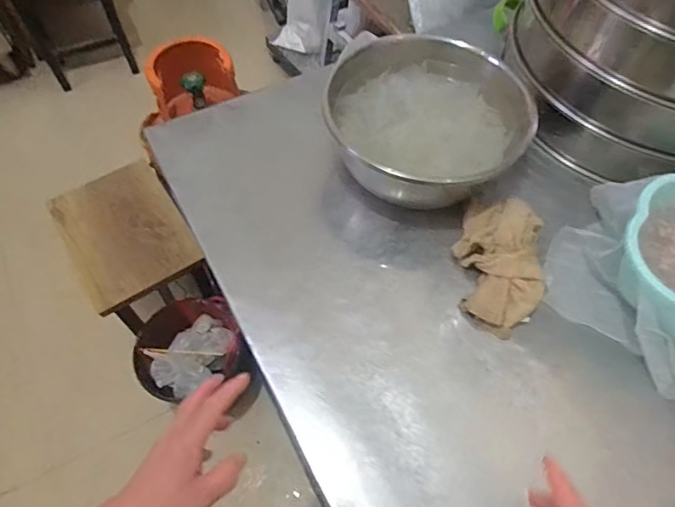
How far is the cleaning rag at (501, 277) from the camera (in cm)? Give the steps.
Edge pixels: (498, 201), (502, 339)
Actual size ≈ 20.4 cm
Size in pixels = √((502 − 498)² + (339 − 201)²) = 138 px
Focal length ≈ 480 px
Distance from the camera = focal length × actual size ÷ size in pixels = 480 × 20.4 ÷ 138 = 71.0 cm
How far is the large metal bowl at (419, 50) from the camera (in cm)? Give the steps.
Edge pixels: (323, 118), (538, 118)
Actual size ≈ 36.6 cm
Size in pixels = 538 − 323 = 215 px
Distance from the camera = focal length × actual size ÷ size in pixels = 480 × 36.6 ÷ 215 = 81.7 cm
